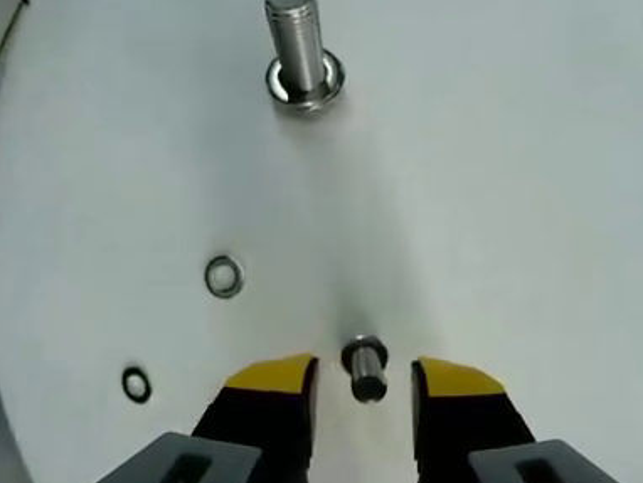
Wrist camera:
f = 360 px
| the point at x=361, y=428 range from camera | 0.14 m |
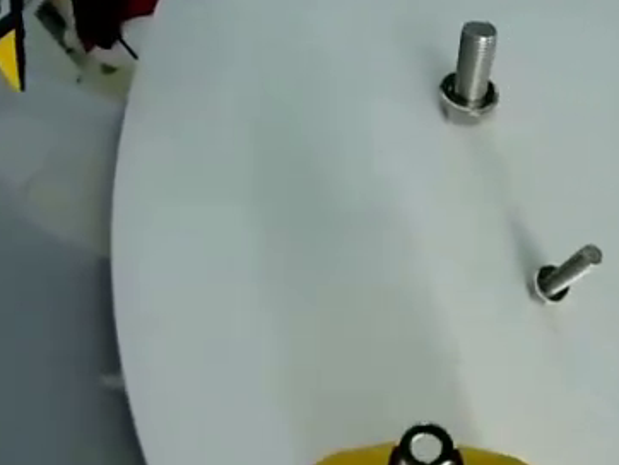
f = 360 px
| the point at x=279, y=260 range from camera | 0.20 m |
